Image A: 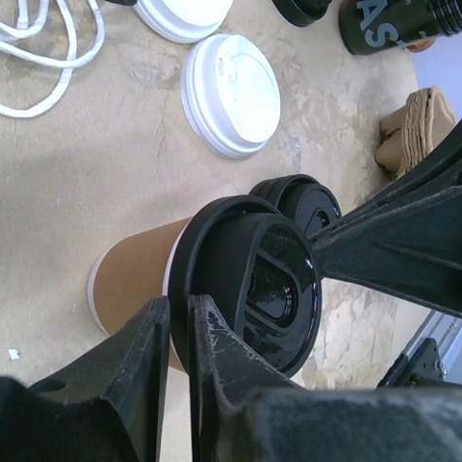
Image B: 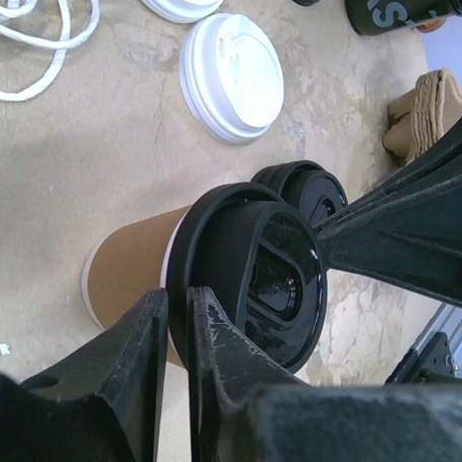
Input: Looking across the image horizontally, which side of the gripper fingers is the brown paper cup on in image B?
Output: left
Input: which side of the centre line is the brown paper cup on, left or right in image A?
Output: left
